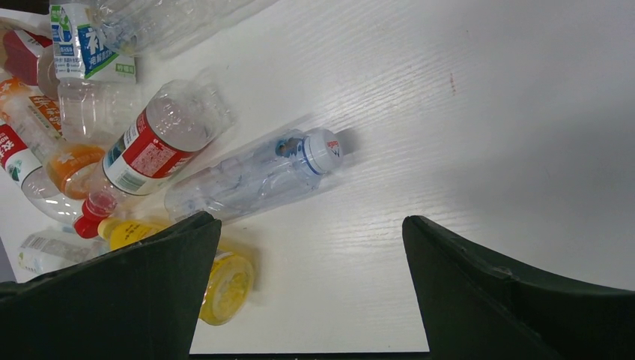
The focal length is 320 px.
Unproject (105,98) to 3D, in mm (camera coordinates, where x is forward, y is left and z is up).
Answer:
(336, 220, 84)

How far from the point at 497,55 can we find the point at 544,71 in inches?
1.22

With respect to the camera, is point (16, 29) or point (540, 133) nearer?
point (540, 133)

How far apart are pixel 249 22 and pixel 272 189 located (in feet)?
0.514

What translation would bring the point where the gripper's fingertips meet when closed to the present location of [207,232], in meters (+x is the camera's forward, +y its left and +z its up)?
(-0.015, 0.043, -0.004)

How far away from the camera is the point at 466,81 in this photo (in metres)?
0.232

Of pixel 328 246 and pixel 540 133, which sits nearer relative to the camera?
pixel 540 133

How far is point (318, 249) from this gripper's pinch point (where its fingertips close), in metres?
0.169

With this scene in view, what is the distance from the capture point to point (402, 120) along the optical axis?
0.256 metres

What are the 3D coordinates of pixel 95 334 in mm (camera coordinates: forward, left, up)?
(67, 46, -33)

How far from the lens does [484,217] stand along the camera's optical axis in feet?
0.798

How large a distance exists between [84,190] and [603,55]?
19.33 inches

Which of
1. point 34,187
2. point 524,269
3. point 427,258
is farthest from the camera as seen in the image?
point 34,187

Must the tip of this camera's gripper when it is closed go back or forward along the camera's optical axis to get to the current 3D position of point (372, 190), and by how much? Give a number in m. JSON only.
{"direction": "forward", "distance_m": 0.128}

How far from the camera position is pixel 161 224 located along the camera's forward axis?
15.19 inches

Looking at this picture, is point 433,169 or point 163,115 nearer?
point 433,169

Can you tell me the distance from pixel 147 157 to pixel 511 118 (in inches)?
12.07

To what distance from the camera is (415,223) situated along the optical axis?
0.133 meters

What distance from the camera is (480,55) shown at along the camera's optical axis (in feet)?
0.739

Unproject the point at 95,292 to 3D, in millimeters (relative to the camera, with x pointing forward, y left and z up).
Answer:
(67, 46, -24)

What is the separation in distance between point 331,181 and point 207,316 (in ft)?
0.547

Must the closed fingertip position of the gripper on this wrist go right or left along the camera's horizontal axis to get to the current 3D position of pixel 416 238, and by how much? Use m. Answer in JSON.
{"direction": "right", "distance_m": 0.043}

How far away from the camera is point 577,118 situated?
20.9 centimetres

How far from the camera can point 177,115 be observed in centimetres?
28.6

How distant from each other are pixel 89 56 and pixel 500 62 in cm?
36.6

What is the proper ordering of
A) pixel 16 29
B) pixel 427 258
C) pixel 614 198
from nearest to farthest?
1. pixel 427 258
2. pixel 614 198
3. pixel 16 29

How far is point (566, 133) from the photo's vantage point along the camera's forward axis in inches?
8.37
